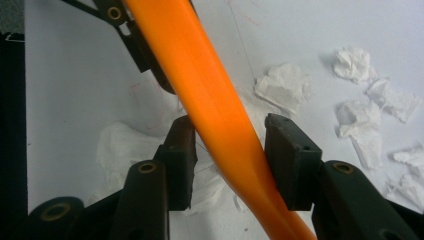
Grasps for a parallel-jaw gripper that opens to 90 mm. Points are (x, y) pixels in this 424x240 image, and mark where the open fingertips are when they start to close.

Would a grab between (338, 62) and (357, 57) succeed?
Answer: No

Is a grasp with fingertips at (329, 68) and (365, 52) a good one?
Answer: Yes

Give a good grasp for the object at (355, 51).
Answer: [[329, 70], [364, 48]]

